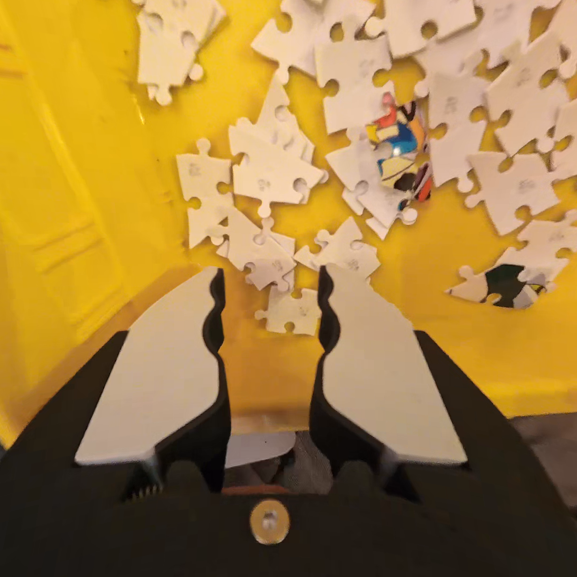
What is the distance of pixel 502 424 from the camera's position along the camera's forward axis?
6.9cm

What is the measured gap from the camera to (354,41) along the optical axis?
0.383 ft

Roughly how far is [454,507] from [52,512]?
0.067 meters

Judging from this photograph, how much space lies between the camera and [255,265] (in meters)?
0.156

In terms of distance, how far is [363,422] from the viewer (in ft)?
0.222

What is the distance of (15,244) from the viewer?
7.8cm

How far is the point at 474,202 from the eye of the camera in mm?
140

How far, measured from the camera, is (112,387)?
0.072 metres

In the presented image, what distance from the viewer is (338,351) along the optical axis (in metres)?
0.085

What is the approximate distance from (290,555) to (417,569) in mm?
17

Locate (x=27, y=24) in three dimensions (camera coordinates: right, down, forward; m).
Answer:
(-0.072, -0.072, 0.087)

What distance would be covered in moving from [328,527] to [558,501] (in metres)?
0.041

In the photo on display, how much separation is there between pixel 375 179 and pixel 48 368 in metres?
0.130

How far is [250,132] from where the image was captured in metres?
0.129

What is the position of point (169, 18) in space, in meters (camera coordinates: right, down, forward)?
(-0.042, -0.095, 0.114)

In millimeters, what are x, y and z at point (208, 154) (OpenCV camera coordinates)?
(-34, -56, 137)
